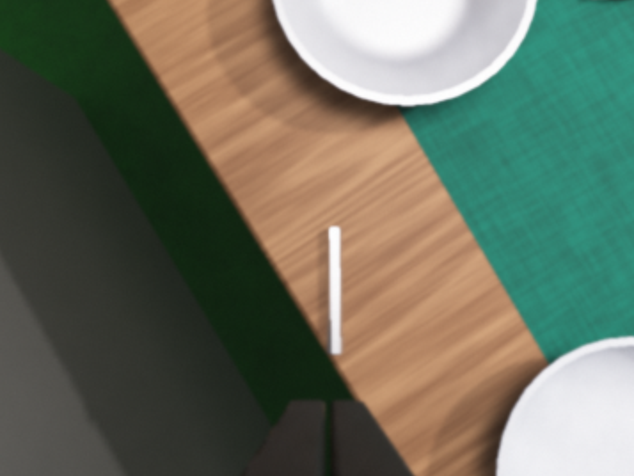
For this image, determine the depth of point (411, 407). Report lengths in cm. Answer: 33.7 centimeters
What's the distance from my viewpoint to point (221, 125)? Report lengths in cm. Answer: 33.8 centimeters
Is it point (290, 343) or point (398, 48) that's farther from the camera? Answer: Point (290, 343)
